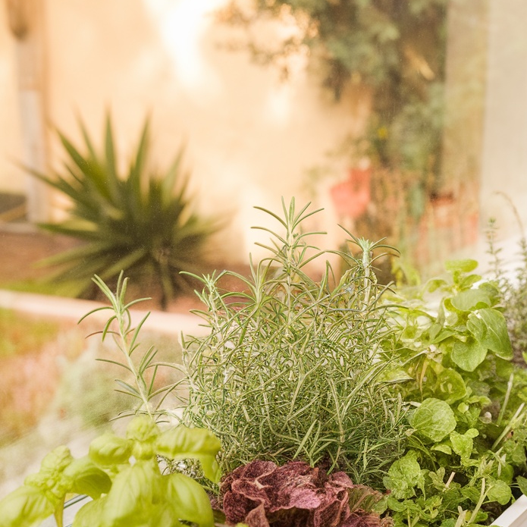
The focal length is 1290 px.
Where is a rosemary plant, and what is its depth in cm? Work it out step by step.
Pixel: (298, 360)
Edges: (272, 215), (321, 462)
Size in the image = √((321 - 272)² + (462 - 215)²) = 252 px
Real size ≈ 20.7 cm
Depth = focal length × real size / size in the image = 1290 × 20.7 / 252 = 106.0 cm
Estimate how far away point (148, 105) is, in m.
1.237
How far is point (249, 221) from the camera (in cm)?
138.2
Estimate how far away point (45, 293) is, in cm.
116.1
